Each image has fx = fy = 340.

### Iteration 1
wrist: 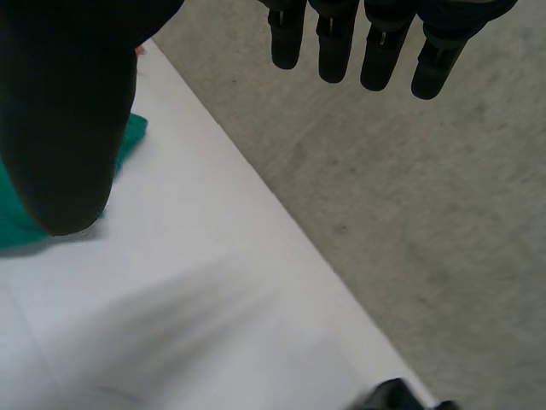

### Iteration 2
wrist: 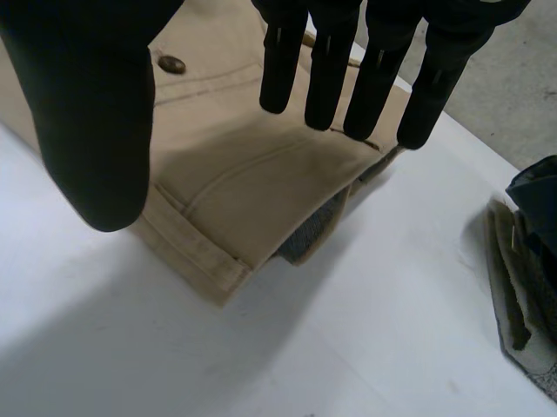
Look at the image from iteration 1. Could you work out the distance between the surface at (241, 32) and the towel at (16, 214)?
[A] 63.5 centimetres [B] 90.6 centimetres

A

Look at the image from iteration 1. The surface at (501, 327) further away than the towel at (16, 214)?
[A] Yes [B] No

A

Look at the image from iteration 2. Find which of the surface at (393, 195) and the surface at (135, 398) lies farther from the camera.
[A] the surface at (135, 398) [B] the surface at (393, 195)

B

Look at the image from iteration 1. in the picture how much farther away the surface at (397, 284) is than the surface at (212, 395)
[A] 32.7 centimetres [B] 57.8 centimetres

A

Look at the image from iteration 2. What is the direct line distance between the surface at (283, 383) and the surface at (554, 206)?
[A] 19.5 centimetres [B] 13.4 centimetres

A

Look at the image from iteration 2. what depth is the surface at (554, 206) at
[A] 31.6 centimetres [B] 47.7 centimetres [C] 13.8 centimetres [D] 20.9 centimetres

D

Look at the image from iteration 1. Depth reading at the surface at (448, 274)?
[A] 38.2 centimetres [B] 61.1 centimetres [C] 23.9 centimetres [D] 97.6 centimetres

B

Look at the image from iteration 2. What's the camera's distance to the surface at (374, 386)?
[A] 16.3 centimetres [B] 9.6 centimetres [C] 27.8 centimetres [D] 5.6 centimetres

A

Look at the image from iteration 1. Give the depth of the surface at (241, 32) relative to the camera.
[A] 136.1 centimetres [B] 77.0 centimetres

B

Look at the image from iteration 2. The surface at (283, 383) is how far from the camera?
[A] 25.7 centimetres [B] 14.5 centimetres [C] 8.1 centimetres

B

